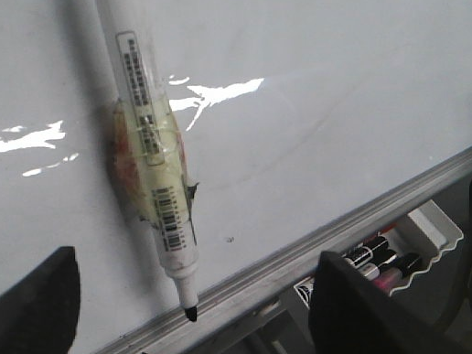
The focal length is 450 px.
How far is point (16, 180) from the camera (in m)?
0.14
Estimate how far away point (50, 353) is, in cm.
9.2
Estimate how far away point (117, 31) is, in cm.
14.0
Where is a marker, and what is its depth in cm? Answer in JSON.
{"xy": [151, 168], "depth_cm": 15.3}
